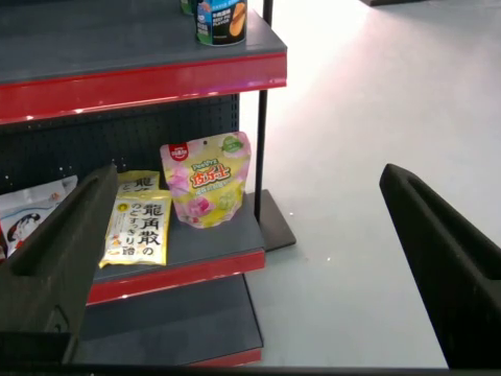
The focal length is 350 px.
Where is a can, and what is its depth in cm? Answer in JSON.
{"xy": [220, 17], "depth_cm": 40.5}
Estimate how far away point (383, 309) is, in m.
1.26
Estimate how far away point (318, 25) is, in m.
2.90
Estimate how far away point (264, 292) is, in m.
1.30
